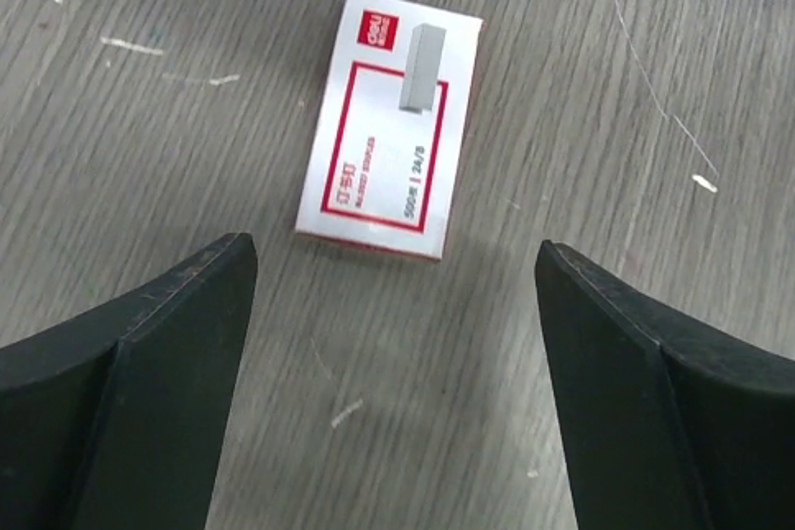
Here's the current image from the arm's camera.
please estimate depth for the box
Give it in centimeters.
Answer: Around 17 cm.
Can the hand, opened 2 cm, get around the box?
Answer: Nope.
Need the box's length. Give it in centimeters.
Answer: Around 7 cm.
